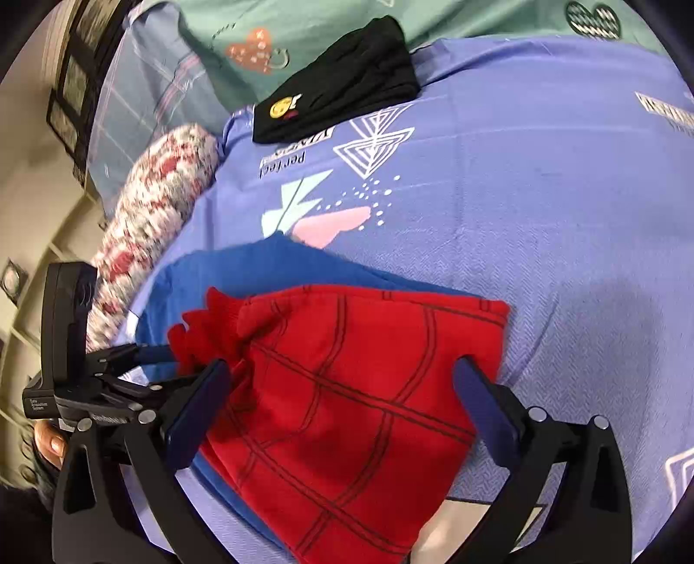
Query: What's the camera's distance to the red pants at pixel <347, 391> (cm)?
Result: 13.1cm.
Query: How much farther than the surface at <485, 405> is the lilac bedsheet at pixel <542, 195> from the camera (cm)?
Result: 6.9cm.
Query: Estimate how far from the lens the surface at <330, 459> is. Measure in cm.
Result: 10.8cm.
